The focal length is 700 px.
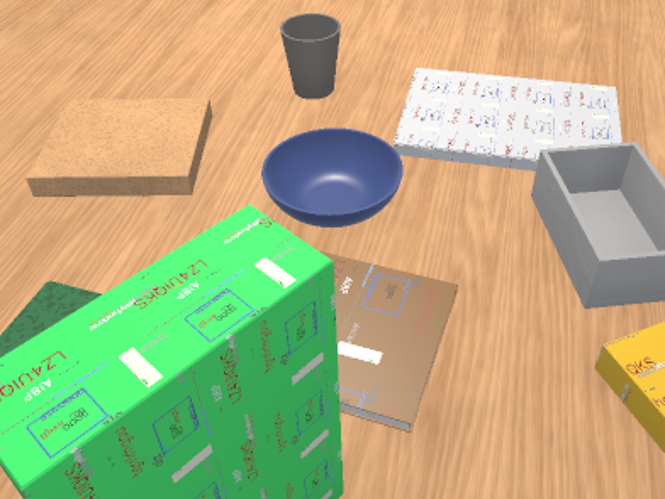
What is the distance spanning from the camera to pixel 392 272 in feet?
1.985

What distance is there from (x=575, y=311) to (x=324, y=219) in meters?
0.228

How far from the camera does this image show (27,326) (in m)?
0.538

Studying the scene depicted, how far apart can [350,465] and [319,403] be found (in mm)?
129

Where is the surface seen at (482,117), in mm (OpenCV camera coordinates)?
(167, -146, 766)

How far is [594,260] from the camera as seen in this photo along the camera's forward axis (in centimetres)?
55.4

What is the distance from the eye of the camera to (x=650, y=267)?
55.5 cm

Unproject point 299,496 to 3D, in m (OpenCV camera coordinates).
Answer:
(-0.019, 0.147, 0.423)

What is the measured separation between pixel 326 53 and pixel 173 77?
213 mm

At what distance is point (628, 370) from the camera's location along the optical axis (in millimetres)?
502

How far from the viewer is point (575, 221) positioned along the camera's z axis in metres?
0.584

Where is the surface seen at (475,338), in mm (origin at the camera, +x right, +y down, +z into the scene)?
(117, 72, 566)

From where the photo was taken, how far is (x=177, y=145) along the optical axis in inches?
28.65

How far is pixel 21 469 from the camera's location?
0.825 feet

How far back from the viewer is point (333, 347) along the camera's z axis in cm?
36.2
